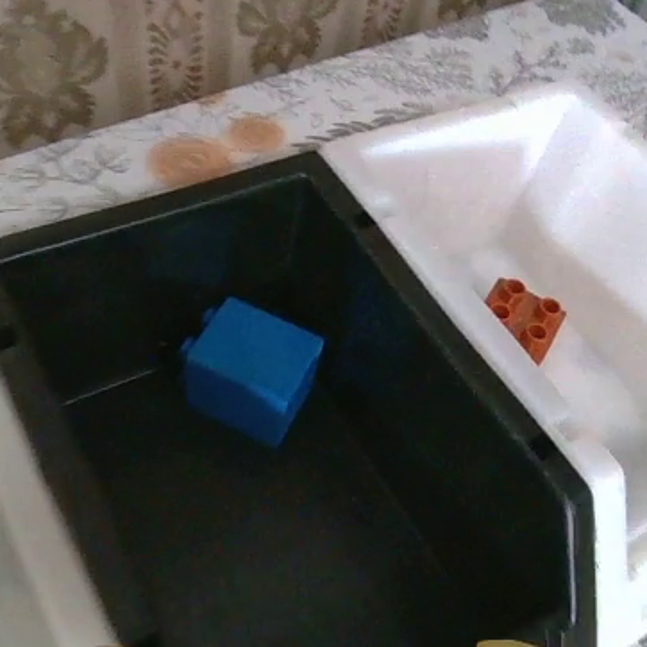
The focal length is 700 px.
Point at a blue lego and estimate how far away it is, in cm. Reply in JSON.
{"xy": [249, 367], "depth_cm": 23.8}
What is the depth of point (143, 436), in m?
0.254
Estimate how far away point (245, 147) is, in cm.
34.5
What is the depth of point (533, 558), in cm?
19.6
